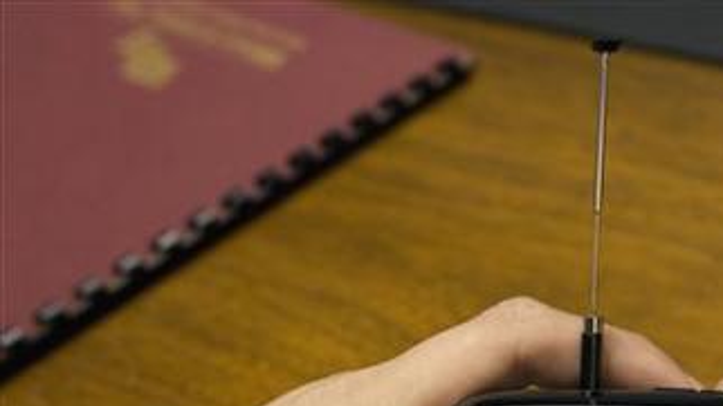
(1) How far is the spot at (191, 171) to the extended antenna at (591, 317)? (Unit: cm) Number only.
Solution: 18
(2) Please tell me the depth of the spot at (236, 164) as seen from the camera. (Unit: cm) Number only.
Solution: 63
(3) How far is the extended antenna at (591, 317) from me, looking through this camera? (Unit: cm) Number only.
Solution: 49
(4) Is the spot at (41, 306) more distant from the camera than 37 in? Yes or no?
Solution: no
